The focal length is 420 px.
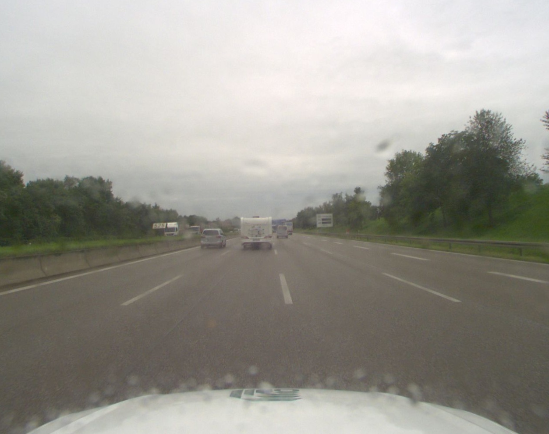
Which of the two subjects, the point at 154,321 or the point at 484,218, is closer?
the point at 154,321

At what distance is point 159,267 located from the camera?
58.4 ft

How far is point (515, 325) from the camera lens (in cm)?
657

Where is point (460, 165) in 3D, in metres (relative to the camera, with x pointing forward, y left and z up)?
(49.02, -20.91, 5.73)

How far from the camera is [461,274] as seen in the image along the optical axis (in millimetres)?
13758

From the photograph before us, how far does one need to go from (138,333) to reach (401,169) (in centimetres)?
6908

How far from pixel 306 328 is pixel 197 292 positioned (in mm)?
4407

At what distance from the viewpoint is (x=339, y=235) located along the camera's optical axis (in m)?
75.8

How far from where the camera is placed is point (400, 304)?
8.54 metres

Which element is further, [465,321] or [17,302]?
[17,302]

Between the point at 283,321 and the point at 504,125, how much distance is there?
47496mm

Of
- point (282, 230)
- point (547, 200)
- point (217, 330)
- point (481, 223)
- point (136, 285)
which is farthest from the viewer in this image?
point (282, 230)

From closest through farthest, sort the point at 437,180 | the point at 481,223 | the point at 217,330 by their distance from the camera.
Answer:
1. the point at 217,330
2. the point at 481,223
3. the point at 437,180

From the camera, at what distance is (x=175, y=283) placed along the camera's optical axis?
39.4 feet

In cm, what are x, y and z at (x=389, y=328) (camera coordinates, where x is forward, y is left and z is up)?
(642, -172, -166)

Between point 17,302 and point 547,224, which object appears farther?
point 547,224

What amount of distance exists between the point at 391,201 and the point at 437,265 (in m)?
54.8

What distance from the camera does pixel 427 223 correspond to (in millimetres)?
68751

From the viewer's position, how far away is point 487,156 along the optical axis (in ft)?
151

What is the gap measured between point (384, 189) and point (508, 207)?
73.6 ft

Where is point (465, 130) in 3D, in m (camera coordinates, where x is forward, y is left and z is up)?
(55.42, -24.17, 10.79)

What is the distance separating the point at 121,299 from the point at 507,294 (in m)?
8.68

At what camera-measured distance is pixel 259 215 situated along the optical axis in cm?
3534
